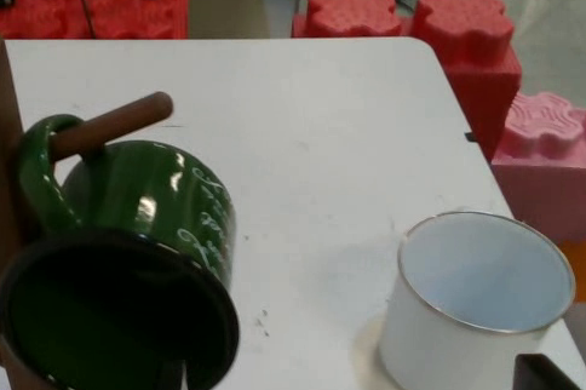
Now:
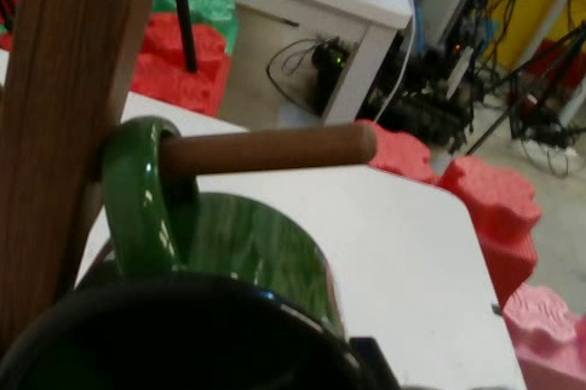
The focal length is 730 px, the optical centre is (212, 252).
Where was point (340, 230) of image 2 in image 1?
[313, 108]
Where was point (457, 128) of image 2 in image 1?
out of view
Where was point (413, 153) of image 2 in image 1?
[378, 6]
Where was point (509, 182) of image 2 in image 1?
[477, 4]
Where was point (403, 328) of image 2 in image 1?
[383, 180]
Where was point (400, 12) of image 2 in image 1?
out of view
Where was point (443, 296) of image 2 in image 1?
[417, 139]
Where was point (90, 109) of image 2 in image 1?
out of view
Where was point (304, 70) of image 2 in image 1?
out of view
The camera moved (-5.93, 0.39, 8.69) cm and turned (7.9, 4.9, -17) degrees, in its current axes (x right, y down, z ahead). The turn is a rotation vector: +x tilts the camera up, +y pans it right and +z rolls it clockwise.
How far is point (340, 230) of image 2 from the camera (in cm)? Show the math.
Same point in image 1: (313, 108)
Lens distortion: small
Without the rotation = (313, 108) rotated by (-7.9, -4.9, 17) degrees = (272, 236)
Parallax in x = 272 - 340 = -68 px
Pixels from centre = 272 - 212 = 60 px
Depth = (focal length * move right - pixels from centre * move ahead) / parallax = (730 * (-5.93) - 60 * 8.69) / (-68) = (-4328.9 - 521.4) / (-68) = -4850.3 / (-68) = 71.3 cm
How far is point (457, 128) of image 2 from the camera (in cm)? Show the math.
Same point in image 1: out of view, so can't triangulate
Depth ≈ 207.0 cm
